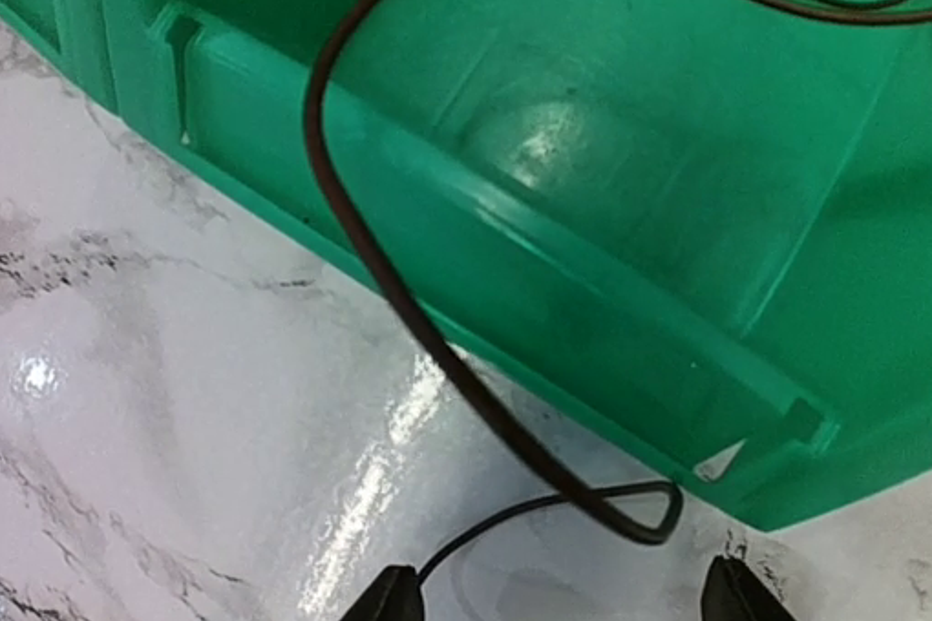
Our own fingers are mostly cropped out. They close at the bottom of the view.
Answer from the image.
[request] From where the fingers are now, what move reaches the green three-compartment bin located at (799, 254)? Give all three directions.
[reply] Right: 4.3 centimeters, up: 4.3 centimeters, forward: 4.0 centimeters
